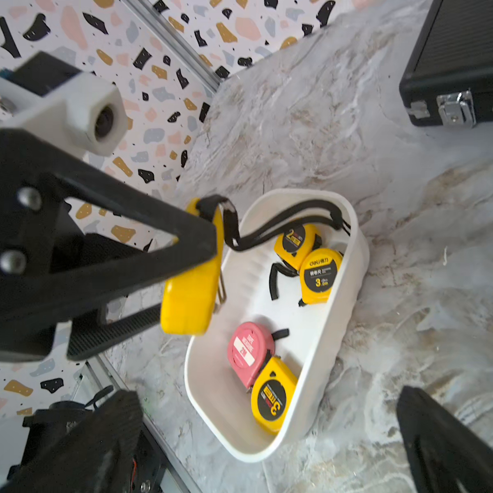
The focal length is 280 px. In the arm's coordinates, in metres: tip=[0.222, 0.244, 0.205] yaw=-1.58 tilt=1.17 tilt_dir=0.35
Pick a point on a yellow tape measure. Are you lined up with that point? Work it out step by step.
Yellow tape measure: pixel (186, 308)
Going straight down, the gripper lands at: (426, 422)
Error right in the picture ≈ -0.028 m
Error up in the picture ≈ 0.033 m
Picture right, in the arm's axes = (cos(yaw), sin(yaw)) = (cos(-1.58), sin(-1.58)) = (-0.009, -1.000)
Picture up, in the arm's axes = (-sin(yaw), cos(yaw)) = (1.000, -0.009)
Move = error right · picture right + error up · picture up = -0.028 · (-0.009, -1.000) + 0.033 · (1.000, -0.009) = (0.033, 0.028) m
Goal = tip + move = (0.222, 0.244) + (0.033, 0.028) = (0.255, 0.272) m
Length of the move = √(0.033² + 0.028²) = 0.043 m
Lined up (within 0.02 m)? 0.043 ≥ 0.02, so no
